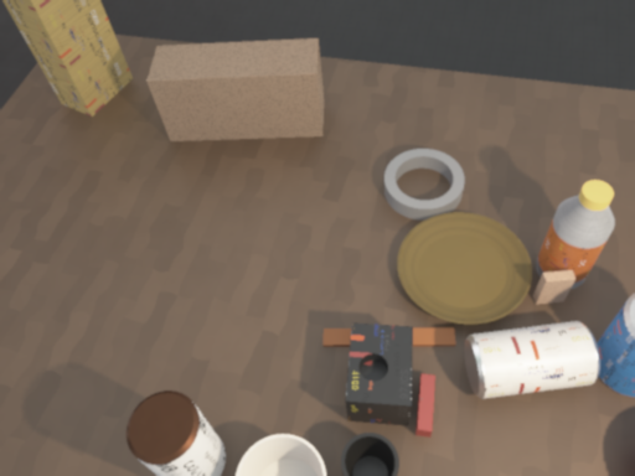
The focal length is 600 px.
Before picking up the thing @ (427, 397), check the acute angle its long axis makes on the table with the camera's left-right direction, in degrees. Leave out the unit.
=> 81
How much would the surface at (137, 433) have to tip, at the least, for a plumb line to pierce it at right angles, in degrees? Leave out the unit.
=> 0
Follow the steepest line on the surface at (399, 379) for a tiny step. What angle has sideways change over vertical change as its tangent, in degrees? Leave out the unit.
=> 90
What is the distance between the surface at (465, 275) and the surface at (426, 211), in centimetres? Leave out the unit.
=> 9.9
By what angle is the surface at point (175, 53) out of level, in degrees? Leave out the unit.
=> 0
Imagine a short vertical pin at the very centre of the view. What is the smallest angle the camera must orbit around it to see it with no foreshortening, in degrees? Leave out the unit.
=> 55
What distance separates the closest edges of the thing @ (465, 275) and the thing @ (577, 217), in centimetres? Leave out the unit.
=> 0.9
